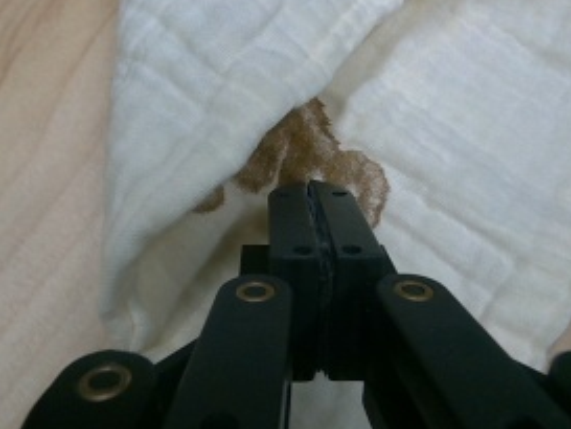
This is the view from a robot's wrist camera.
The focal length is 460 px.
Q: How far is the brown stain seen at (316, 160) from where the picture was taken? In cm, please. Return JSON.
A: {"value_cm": 10.9}
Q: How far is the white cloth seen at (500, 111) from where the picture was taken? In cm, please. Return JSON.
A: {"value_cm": 13.5}
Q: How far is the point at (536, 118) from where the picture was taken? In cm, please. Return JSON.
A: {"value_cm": 13.5}
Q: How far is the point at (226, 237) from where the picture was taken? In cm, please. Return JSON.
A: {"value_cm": 10.0}
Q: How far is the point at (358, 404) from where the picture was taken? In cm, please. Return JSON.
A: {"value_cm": 10.1}
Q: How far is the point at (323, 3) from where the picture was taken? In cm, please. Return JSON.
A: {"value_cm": 13.7}
